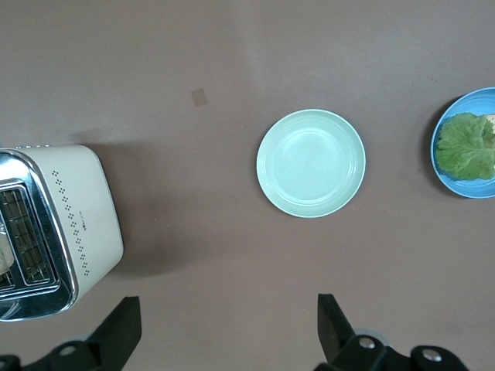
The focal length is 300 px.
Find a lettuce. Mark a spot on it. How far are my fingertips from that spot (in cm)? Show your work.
Where the fingertips would meet: pixel (231, 302), depth ≈ 16.4 cm
Lettuce: pixel (465, 154), depth ≈ 52.1 cm
Forward = object depth − fingertip depth = 52.1 − 16.4 = 35.7 cm
Right of the fingertips ≈ 38.8 cm
Down from the fingertips ≈ -12.3 cm
Distance = √(forward² + right² + down²) = √(35.7² + 38.8² + (-12.3)²) = 54.1 cm
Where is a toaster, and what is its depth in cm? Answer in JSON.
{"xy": [60, 239], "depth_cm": 41.8}
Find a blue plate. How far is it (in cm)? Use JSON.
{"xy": [478, 102], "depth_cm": 53.9}
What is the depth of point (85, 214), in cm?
47.5
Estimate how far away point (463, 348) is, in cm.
63.3
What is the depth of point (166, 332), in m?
0.640
